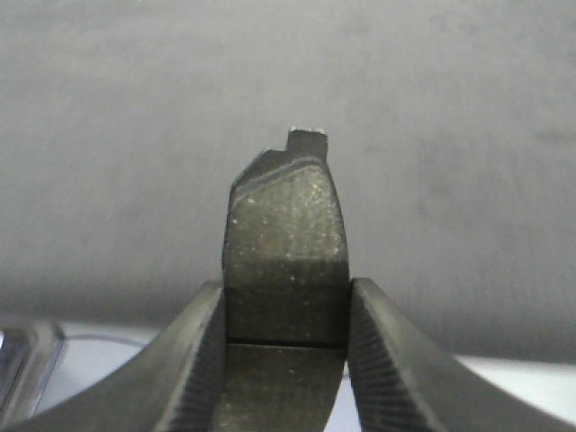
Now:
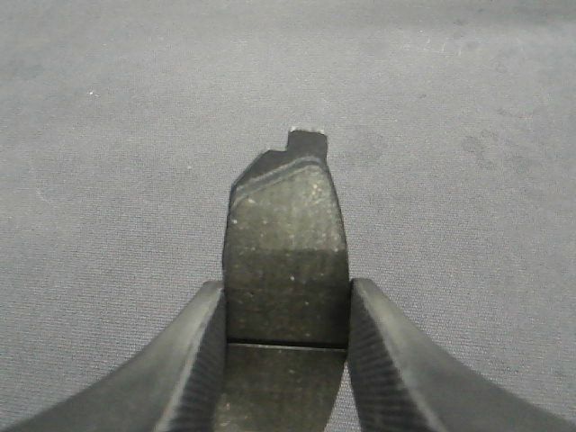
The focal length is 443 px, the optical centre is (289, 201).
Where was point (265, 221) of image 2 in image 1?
moved
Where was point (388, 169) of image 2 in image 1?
[372, 35]
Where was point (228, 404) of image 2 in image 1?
moved
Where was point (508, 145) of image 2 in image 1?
[460, 17]
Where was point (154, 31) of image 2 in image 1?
out of view
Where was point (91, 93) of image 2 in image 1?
out of view
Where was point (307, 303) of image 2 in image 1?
moved
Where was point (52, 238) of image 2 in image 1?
[128, 81]
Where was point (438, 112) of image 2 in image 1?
[410, 0]
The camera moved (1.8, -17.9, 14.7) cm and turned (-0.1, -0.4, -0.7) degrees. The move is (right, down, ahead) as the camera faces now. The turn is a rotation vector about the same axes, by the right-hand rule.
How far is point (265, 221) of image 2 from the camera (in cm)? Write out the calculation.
Match in image 1: it moved, so can't triangulate
Depth by eye ~ 12.3 cm
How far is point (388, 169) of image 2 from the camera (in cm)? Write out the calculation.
Match in image 1: (372, 35)
Lens distortion: small
With the camera's turn undone = (372, 35) rotated by (0.1, 0.4, 0.7) degrees = (377, 35)
Disparity in y = 35 - 169 = -134 px
Pixels from centre = 35 - 201 = -166 px
Depth = (focal length * move down - pixels from centre * move ahead) / disparity = (443 * (-17.9) - (-166) * 14.7) / (-134) = (-7929.7 - (-2440.2)) / (-134) = -5489.5 / (-134) = 41.0 cm
